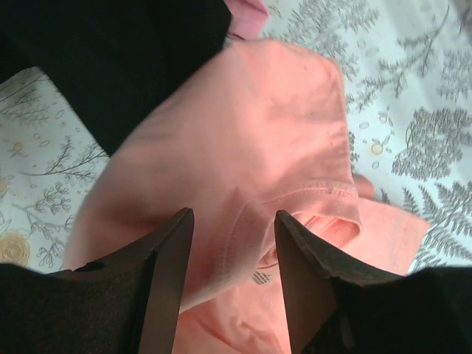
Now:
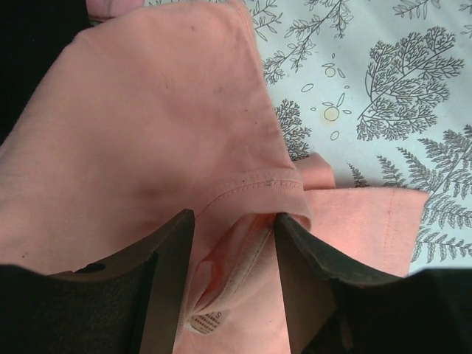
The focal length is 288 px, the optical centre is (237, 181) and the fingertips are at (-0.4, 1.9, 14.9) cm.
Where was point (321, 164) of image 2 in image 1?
[366, 183]
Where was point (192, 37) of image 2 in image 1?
[302, 73]
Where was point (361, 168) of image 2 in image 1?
[389, 194]
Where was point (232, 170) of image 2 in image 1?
[303, 175]
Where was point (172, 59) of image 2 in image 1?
[284, 83]
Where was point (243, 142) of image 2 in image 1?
[317, 156]
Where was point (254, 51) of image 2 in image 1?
[342, 97]
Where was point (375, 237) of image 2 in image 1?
[392, 247]
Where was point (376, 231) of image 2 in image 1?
[394, 242]
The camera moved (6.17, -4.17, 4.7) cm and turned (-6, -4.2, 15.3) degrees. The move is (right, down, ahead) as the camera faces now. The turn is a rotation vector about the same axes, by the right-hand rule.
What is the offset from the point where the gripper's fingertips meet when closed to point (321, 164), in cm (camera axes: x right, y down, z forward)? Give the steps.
Same point in image 1: (366, 183)
Lens distortion: small
With the camera's turn undone = (366, 183) rotated by (6, 4.2, -15.3) degrees = (385, 114)
Parallax in x = 385 − 321 = 64 px
Pixels from centre = 385 − 237 = 148 px
Depth = (focal length × move right − pixels from centre × move ahead) ÷ parallax = (288 × 6.17 − 148 × 4.7) ÷ 64 = (1776.96 − 695.6) ÷ 64 = 1081.36 ÷ 64 = 16.9 cm
Right of the camera = (x − centre x) × depth ÷ focal length = (321 − 237) × 16.9 ÷ 288 = 4.9 cm
Down from the camera = (y − centre y) × depth ÷ focal length = (164 − 181) × 16.9 ÷ 288 = -1.0 cm
From the fingertips = (right, down, depth) − fingertips = (4.9, -1.0, 16.9) − (-0.4, 1.9, 14.9) = (5.3, -2.9, 2.0) cm
Between the fingers? no
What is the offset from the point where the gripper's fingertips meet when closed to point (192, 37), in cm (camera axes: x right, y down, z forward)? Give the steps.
Same point in image 1: (302, 73)
Lens distortion: small
With the camera's turn undone = (302, 73) rotated by (6, 4.2, -15.3) degrees = (291, 18)
Parallax in x = 291 − 192 = 99 px
Pixels from centre = 291 − 237 = 54 px
Depth = (focal length × move right − pixels from centre × move ahead) ÷ parallax = (288 × 6.17 − 54 × 4.7) ÷ 99 = (1776.96 − 253.8) ÷ 99 = 1523.16 ÷ 99 = 15.4 cm
Right of the camera = (x − centre x) × depth ÷ focal length = (192 − 237) × 15.4 ÷ 288 = -2.4 cm
Down from the camera = (y − centre y) × depth ÷ focal length = (37 − 181) × 15.4 ÷ 288 = -7.7 cm
From the fingertips = (right, down, depth) − fingertips = (-2.4, -7.7, 15.4) − (-0.4, 1.9, 14.9) = (-2.0, -9.6, 0.5) cm
Between the fingers? no
